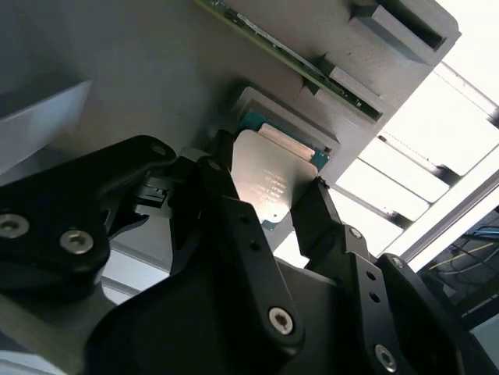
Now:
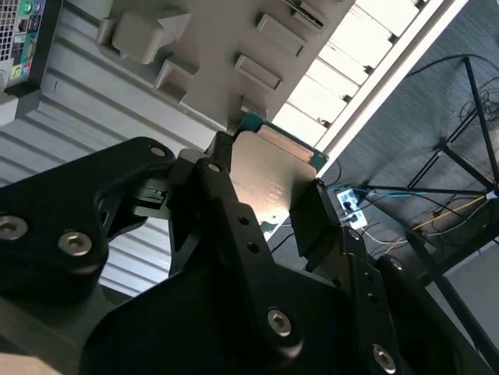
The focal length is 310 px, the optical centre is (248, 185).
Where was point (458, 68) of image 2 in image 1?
hidden
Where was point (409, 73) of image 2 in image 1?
hidden
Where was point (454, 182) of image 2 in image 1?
hidden
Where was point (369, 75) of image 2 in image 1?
[447, 184]
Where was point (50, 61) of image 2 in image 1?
out of view
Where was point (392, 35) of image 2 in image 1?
out of view
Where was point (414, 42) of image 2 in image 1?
out of view
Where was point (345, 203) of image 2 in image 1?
hidden
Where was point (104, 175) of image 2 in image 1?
on the gripper
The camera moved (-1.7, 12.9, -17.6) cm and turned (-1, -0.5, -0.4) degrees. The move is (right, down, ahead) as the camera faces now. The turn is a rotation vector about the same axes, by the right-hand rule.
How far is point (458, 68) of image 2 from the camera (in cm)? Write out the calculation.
Same point in image 1: hidden, so can't triangulate
Estimated depth ≈ 114.0 cm
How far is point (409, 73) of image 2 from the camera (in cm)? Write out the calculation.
Same point in image 1: hidden, so can't triangulate
Estimated depth ≈ 115.3 cm
